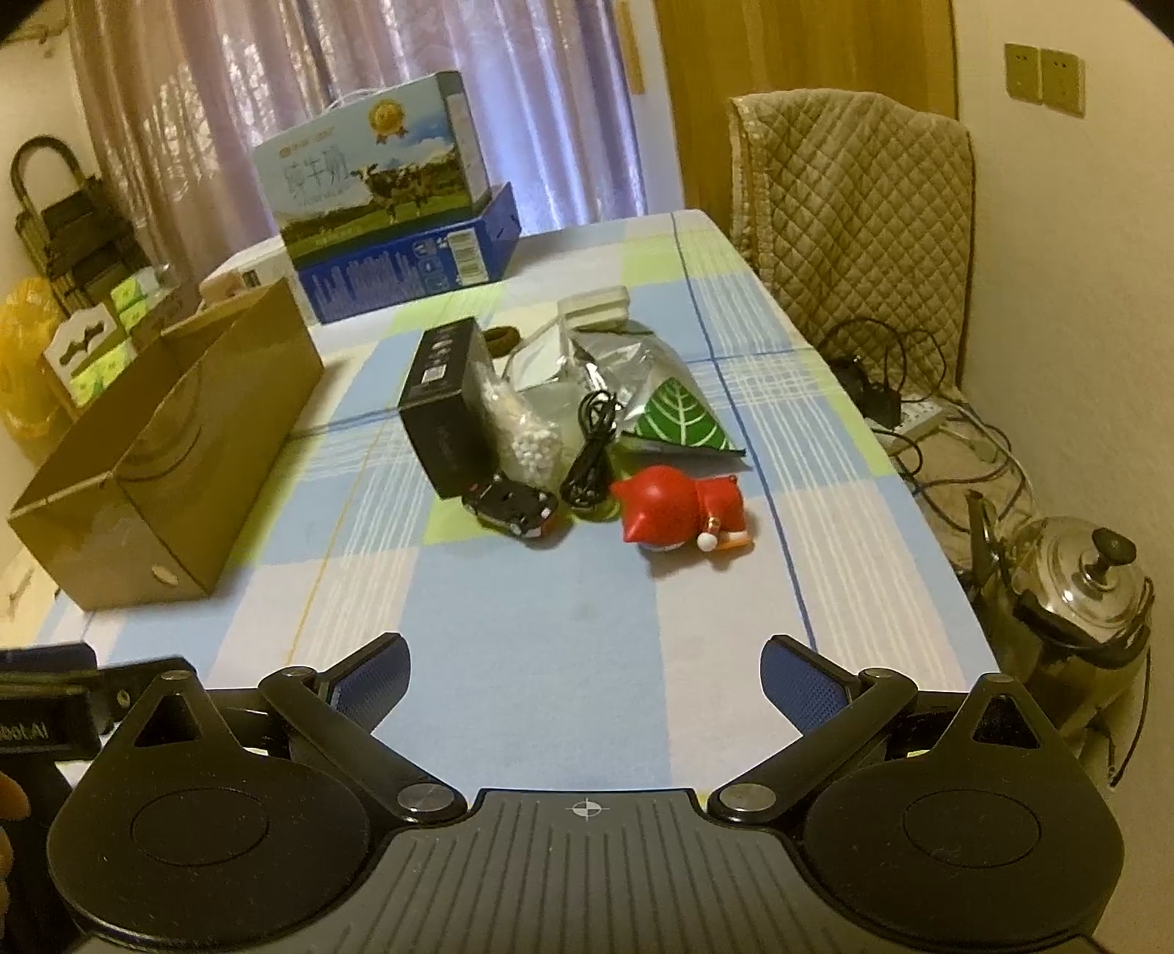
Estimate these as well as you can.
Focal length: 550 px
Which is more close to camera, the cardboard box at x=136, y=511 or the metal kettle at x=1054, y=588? I'd say the cardboard box.
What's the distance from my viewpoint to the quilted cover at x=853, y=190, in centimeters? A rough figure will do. Depth: 66 centimeters.
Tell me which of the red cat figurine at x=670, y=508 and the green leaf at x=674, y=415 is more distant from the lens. The green leaf is the farther one.
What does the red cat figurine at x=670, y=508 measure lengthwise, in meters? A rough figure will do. It measures roughly 0.07 meters.
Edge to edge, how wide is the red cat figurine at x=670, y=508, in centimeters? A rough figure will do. 4 centimeters
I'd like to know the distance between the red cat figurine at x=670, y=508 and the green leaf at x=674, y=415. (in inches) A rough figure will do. Roughly 3 inches in a straight line.
